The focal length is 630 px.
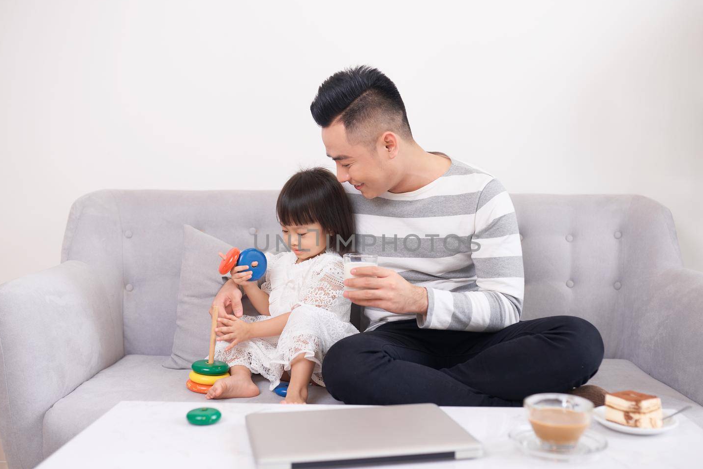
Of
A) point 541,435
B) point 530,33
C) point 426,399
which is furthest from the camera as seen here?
point 530,33

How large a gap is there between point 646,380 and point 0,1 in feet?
8.20

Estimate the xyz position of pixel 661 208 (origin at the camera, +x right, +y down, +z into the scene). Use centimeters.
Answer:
(99, -8, 200)

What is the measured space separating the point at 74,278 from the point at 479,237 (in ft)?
3.77

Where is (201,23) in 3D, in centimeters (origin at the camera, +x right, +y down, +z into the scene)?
(-54, -76, 231)

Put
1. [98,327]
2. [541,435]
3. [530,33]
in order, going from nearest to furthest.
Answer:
[541,435] < [98,327] < [530,33]

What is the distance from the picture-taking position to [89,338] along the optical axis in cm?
176

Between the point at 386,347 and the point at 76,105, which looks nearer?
the point at 386,347

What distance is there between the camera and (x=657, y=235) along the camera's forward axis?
196 centimetres

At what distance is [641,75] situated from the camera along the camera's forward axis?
228 cm

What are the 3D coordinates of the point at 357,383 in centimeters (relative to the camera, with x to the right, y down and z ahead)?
(1, 34, 145)

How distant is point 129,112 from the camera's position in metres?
2.34

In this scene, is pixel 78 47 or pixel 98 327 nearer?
pixel 98 327

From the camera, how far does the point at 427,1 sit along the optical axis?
2.28m

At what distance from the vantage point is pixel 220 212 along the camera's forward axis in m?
2.06

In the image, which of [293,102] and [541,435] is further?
[293,102]

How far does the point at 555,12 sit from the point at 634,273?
38.6 inches

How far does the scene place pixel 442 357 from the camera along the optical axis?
1710mm

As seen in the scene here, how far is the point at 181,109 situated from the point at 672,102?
1.79 metres

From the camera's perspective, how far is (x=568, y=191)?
7.60 feet

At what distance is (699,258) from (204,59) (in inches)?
77.5

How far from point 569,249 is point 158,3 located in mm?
1682

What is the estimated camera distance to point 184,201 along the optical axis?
6.77ft
